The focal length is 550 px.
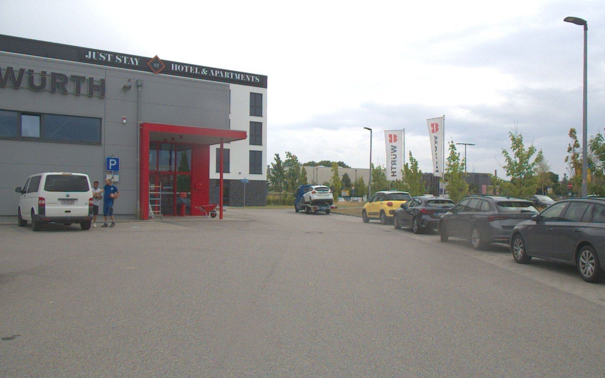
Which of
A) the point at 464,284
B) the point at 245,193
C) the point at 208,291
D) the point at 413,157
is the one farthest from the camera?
the point at 245,193

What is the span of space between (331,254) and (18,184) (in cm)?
1626

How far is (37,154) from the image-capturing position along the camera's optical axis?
23.8m

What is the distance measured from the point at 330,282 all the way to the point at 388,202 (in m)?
18.9

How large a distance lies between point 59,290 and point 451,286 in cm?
618

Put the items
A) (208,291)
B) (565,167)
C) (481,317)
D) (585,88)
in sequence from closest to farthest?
(481,317)
(208,291)
(585,88)
(565,167)

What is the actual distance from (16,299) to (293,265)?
5.35 meters

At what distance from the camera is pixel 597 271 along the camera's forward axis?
956cm

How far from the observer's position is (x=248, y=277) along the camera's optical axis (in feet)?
32.5

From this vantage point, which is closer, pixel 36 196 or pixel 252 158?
pixel 36 196

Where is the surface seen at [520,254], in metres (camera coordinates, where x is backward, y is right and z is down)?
(-12.51, 5.02, 1.45)

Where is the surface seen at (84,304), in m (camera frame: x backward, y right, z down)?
(-7.37, -2.90, 1.46)

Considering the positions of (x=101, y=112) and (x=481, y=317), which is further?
(x=101, y=112)

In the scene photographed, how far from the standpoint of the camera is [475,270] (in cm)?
1095

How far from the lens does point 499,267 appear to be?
37.2 feet

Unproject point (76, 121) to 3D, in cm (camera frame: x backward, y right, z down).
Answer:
(-2480, -1009, -289)

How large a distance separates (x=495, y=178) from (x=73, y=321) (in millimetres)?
24033

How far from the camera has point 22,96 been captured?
23313 mm

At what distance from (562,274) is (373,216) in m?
18.8

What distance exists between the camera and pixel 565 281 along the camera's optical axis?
9818 millimetres

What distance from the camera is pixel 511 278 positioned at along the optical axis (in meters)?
9.92

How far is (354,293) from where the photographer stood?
8.27 meters

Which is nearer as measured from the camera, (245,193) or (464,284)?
(464,284)
